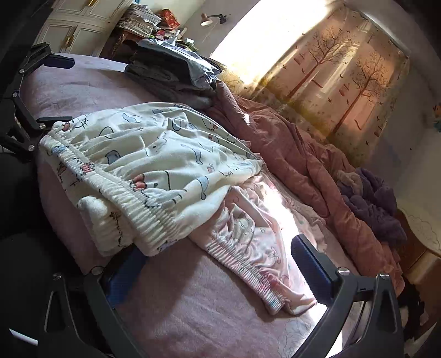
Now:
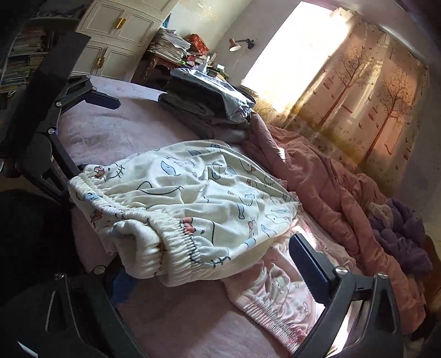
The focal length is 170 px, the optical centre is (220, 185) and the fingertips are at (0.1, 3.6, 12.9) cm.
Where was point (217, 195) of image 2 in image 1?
[176, 142]
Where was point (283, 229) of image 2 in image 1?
[242, 174]
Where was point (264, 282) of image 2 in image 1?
[225, 221]
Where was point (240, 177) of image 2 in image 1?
[201, 132]
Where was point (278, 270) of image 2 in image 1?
[240, 211]
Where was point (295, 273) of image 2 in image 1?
[260, 219]
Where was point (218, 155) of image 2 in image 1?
[180, 113]
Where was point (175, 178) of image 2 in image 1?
[136, 124]
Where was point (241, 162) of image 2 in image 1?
[203, 121]
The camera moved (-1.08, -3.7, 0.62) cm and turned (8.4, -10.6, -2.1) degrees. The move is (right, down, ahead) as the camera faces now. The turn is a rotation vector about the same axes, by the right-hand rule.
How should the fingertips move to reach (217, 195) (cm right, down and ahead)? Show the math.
Same point in image 1: (176, 142)
Lens distortion: too large to triangulate
Estimated depth ≈ 18.4 cm
Right of the camera = (x - centre x) × depth / focal length = (217 - 220) × 18.4 / 170 = -0.3 cm
Down from the camera = (y - centre y) × depth / focal length = (195 - 185) × 18.4 / 170 = 1.1 cm
From the fingertips = (right, down, depth) - fingertips = (-0.3, 1.1, 18.4) - (0.1, 3.6, 12.9) = (-0.4, -2.5, 5.5) cm
Between the fingers? no
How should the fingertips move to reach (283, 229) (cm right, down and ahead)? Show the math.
Same point in image 1: (242, 174)
Lens distortion: too large to triangulate
Estimated depth ≈ 20.7 cm
Right of the camera ≈ 8.3 cm
Down from the camera ≈ 5.7 cm
From the fingertips = (right, down, depth) - fingertips = (8.3, 5.7, 20.7) - (0.1, 3.6, 12.9) = (8.2, 2.1, 7.8) cm
Between the fingers? no
